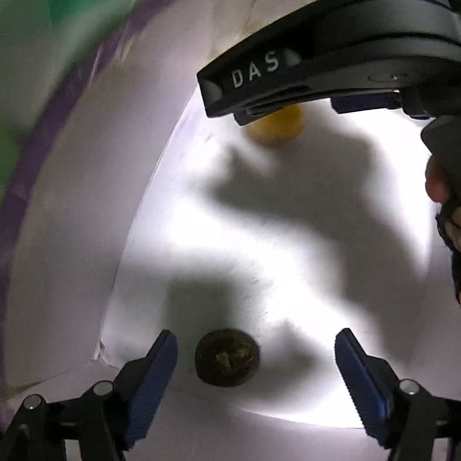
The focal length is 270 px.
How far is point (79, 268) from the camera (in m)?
0.12
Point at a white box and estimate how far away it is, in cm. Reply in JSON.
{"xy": [62, 250], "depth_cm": 9.9}
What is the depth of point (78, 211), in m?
0.10
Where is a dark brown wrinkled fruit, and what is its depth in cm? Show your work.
Pixel: (227, 358)
Edge pixels: (194, 358), (260, 358)
Size in pixels = 260 - 194 = 66 px
Actual size: about 4.2 cm
Distance = focal length * actual size / size in pixels = 270 * 4.2 / 66 = 17.2 cm
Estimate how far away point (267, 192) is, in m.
0.18
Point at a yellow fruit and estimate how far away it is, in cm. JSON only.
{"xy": [276, 125], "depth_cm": 15.7}
